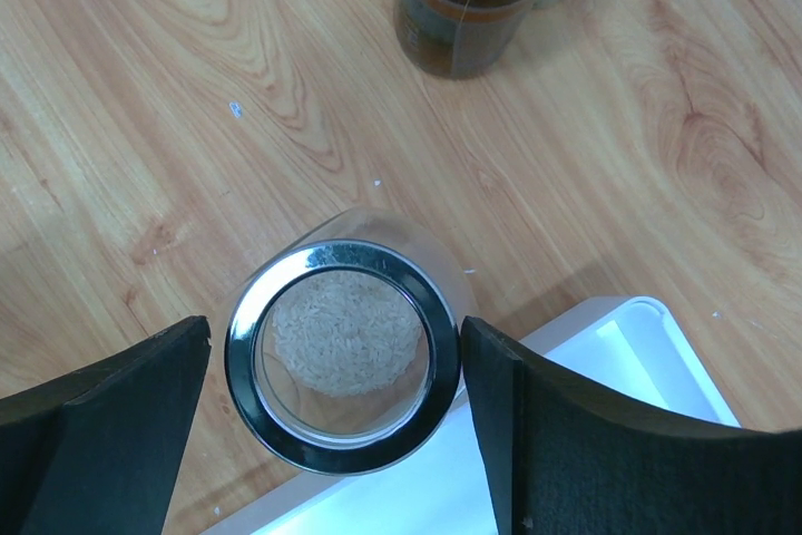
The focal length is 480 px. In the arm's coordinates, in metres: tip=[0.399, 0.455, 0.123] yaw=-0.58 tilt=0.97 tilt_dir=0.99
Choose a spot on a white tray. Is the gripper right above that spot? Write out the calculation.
White tray: pixel (617, 340)
Spot straight below the gripper: (341, 323)
Gap right in the picture ≈ 0.137 m
Gap up in the picture ≈ -0.009 m
Picture right, in the arm's axes = (cos(yaw), sin(yaw)) = (cos(-0.58), sin(-0.58)) = (0.836, -0.548)
Picture up, in the arm's axes = (-sin(yaw), cos(yaw)) = (0.548, 0.836)
Move = gap right × picture right + gap up × picture up = 0.137 × (0.836, -0.548) + (-0.009) × (0.548, 0.836) = (0.110, -0.083) m
New position = tip + move = (0.399, 0.455) + (0.110, -0.083) = (0.509, 0.372) m
Distance to move = √(0.110² + (-0.083)²) = 0.138 m
Lined up (within 0.02 m)? 0.138 ≥ 0.02, so no
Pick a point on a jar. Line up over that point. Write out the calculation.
Jar: pixel (452, 32)
Spot straight below the gripper: (341, 323)
Gap right in the picture ≈ 0.049 m
Gap up in the picture ≈ 0.123 m
Picture right, in the arm's axes = (cos(yaw), sin(yaw)) = (cos(-0.58), sin(-0.58)) = (0.836, -0.548)
Picture up, in the arm's axes = (-sin(yaw), cos(yaw)) = (0.548, 0.836)
Move = gap right × picture right + gap up × picture up = 0.049 × (0.836, -0.548) + 0.123 × (0.548, 0.836) = (0.108, 0.076) m
New position = tip + move = (0.399, 0.455) + (0.108, 0.076) = (0.507, 0.531) m
Distance to move = √(0.108² + 0.076²) = 0.132 m
Lined up before moving (within 0.02 m)? 0.132 ≥ 0.02, so no
